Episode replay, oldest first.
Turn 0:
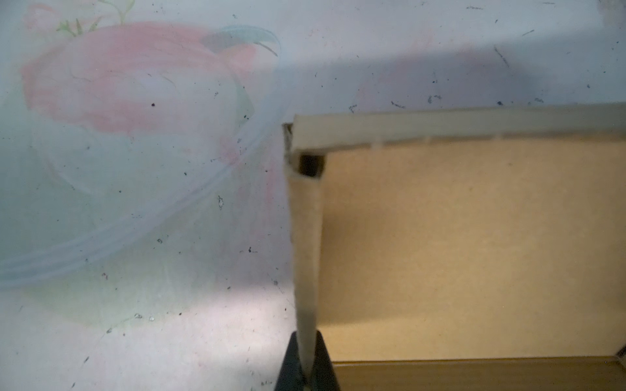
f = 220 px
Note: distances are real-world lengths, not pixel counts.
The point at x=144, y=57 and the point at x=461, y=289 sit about 252mm from each other.
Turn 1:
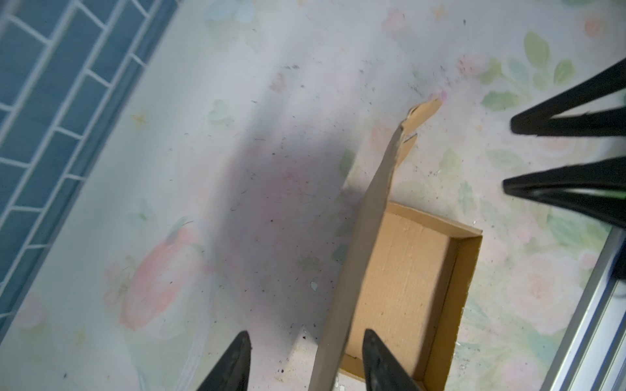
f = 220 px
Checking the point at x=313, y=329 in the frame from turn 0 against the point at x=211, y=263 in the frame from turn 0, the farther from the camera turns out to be the point at x=211, y=263 in the frame from turn 0.
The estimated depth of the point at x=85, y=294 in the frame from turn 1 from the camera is 351mm.
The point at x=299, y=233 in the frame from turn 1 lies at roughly 323mm from the camera.
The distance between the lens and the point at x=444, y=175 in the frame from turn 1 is 309mm.
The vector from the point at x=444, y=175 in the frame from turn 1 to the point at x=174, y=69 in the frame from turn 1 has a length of 453mm.
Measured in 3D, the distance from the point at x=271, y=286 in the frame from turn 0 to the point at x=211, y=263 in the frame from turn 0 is 43mm.
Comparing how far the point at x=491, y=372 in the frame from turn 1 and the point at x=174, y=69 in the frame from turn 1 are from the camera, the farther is the point at x=174, y=69 in the frame from turn 1.
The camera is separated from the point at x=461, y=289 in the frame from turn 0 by 121mm.
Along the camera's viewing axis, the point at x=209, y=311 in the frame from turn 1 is 327mm out.
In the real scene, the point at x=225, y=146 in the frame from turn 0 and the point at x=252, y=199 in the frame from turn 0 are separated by 40mm, point to point.
